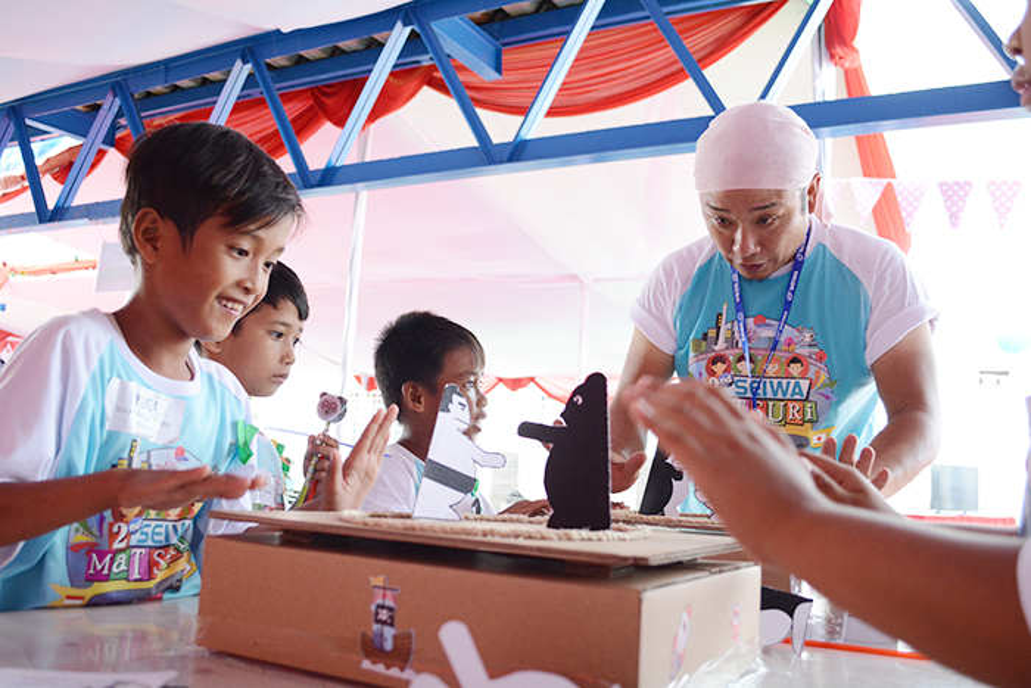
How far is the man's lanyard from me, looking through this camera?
1.462m
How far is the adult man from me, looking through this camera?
1.466m
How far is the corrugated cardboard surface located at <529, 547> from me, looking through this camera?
0.813m
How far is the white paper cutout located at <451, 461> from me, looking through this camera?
1.020m
